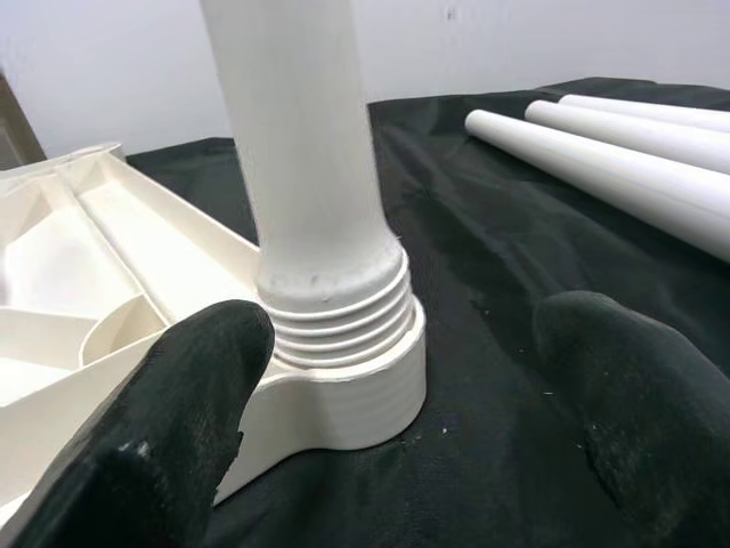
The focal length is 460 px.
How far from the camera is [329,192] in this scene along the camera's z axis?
113mm

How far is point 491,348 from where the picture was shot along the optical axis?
0.174 m

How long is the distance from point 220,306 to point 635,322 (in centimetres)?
7.4

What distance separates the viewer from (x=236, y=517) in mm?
126

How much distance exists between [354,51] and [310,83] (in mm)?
15

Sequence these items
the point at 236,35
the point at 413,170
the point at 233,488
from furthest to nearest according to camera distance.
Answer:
the point at 413,170 → the point at 233,488 → the point at 236,35

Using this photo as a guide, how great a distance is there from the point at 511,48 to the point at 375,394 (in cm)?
56.1

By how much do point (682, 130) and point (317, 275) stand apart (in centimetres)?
28.3

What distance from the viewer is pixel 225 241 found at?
23.0 cm

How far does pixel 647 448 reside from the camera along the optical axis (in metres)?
0.067

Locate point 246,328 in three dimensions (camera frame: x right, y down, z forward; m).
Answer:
(-0.023, 0.012, 0.089)

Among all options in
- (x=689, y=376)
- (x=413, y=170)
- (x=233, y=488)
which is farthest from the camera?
(x=413, y=170)

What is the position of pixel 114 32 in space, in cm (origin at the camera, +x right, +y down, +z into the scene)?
(-26.8, -25.4, 49.5)

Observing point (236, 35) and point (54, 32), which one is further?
point (54, 32)

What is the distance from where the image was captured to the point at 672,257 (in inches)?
8.33

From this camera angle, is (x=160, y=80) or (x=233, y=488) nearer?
(x=233, y=488)

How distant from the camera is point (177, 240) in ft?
0.943

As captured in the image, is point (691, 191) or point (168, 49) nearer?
point (691, 191)

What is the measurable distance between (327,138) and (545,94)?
21.06 inches

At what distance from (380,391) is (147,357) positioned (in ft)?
0.251

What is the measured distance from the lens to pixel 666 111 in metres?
0.328

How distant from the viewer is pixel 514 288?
209mm

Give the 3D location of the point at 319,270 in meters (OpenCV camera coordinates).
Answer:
(-0.011, 0.000, 0.121)
